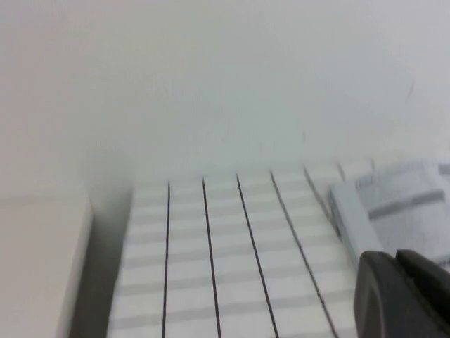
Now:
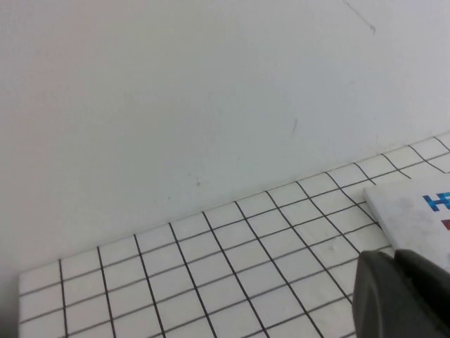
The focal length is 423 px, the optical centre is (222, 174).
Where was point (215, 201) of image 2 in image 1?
[323, 162]
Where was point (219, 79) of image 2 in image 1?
[353, 29]
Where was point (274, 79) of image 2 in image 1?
[406, 40]
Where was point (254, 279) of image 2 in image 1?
[354, 224]
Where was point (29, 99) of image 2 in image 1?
[188, 16]
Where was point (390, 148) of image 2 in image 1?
out of view
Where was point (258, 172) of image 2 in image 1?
[372, 140]
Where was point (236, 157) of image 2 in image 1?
[353, 117]
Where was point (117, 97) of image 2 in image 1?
[258, 29]
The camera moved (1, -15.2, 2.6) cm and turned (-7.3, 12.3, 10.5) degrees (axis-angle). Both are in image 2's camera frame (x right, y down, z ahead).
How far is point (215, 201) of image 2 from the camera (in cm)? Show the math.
Match in image 1: (323, 162)
Lens distortion: small
With the camera's turn undone = (323, 162) rotated by (7.3, -12.3, -10.5) degrees = (223, 99)
Parallax in y = 99 - 201 = -102 px
Pixels from centre = 99 - 174 = -75 px
Depth = (focal length * move down - pixels from centre * move ahead) / parallax = (423 * (-15.2) - (-75) * 2.6) / (-102) = (-6429.6 - (-195)) / (-102) = -6234.6 / (-102) = 61.1 cm
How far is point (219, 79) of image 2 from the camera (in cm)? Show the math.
Match in image 1: (353, 29)
Lens distortion: small
With the camera's turn undone = (353, 29) rotated by (7.3, -12.3, -10.5) degrees = (230, -42)
Parallax in y = -42 - 79 = -121 px
Pixels from centre = -42 - 174 = -216 px
Depth = (focal length * move down - pixels from centre * move ahead) / parallax = (423 * (-15.2) - (-216) * 2.6) / (-121) = (-6429.6 - (-561.6)) / (-121) = -5868 / (-121) = 48.5 cm
